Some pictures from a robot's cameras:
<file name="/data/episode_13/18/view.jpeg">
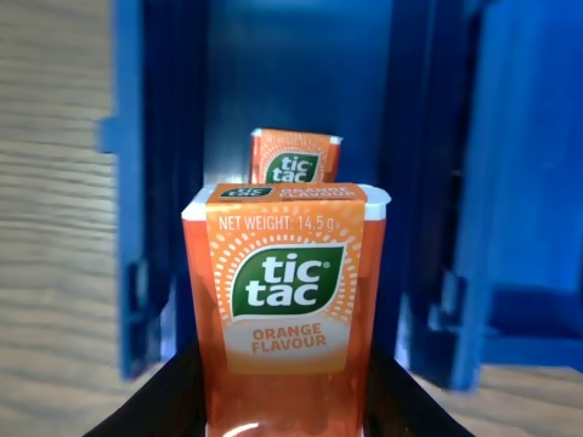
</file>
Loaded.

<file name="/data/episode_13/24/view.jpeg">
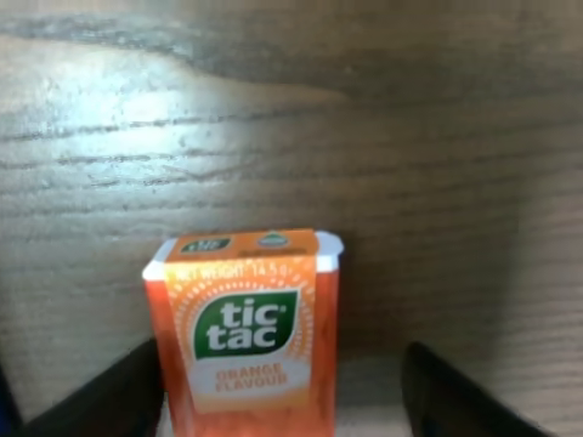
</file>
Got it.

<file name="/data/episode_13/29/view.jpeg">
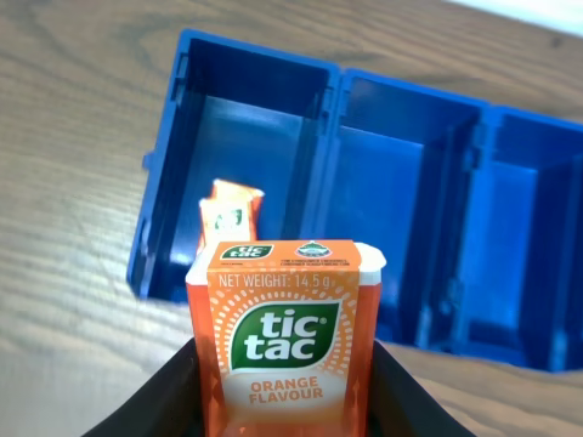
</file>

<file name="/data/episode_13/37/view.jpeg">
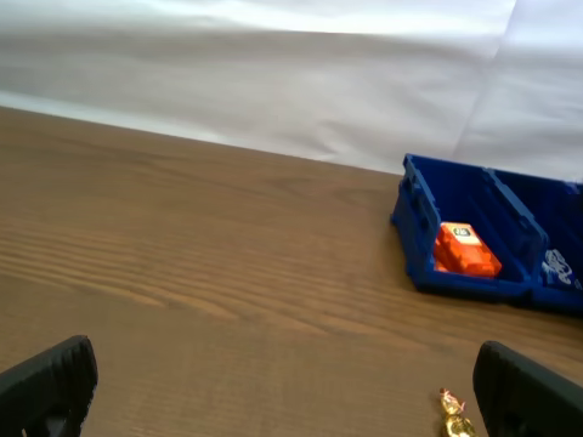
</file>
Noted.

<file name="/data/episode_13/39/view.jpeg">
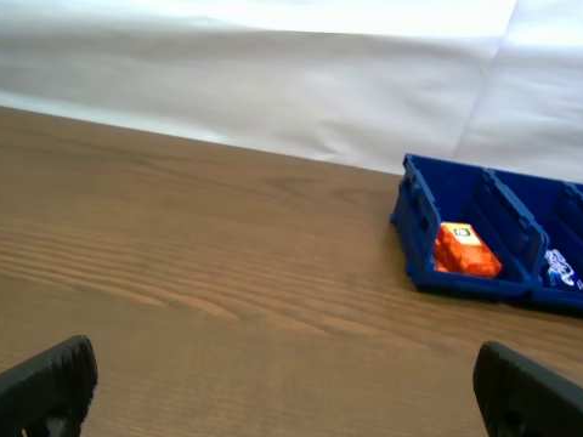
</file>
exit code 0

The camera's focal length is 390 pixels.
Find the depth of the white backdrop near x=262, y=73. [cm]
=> 55.9
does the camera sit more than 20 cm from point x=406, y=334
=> yes
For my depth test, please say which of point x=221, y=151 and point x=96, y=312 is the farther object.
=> point x=221, y=151
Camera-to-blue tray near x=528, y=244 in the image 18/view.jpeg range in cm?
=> 19.2
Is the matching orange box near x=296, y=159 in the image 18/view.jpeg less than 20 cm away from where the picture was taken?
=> yes
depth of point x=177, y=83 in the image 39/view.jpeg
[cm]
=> 57.8
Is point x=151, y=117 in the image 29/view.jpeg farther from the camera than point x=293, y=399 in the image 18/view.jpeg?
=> yes
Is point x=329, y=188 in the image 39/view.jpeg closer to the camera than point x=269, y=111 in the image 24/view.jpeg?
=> no
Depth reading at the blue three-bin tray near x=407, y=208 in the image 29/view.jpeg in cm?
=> 32.7
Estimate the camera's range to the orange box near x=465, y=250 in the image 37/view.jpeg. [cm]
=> 38.1
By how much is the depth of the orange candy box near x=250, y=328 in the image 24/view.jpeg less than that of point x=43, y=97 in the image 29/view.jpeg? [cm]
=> 22.0
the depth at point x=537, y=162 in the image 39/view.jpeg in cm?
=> 59.5
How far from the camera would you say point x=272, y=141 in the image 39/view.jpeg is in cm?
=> 61.1
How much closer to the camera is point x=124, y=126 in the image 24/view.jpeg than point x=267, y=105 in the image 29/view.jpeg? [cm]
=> 22.9
